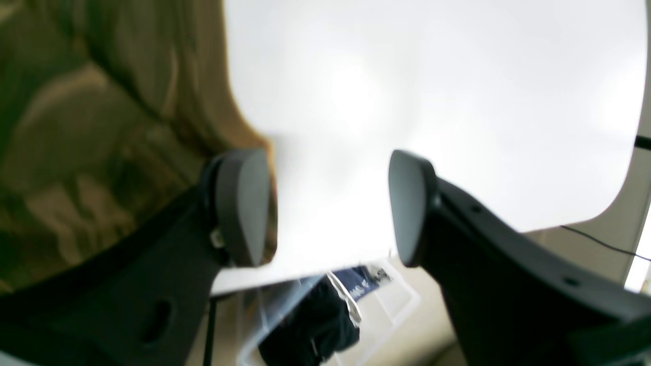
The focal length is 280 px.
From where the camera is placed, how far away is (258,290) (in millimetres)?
987

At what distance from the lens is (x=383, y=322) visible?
3.354 feet

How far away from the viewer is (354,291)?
92.9cm

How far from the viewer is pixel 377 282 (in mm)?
956

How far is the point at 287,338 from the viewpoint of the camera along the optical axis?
83.2 cm

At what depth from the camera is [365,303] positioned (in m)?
0.978

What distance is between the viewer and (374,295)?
98.2 centimetres

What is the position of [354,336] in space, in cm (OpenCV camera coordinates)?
(9.2, 49.7, 90.3)

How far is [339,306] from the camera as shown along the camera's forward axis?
85.3 centimetres

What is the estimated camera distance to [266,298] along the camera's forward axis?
2.963 feet
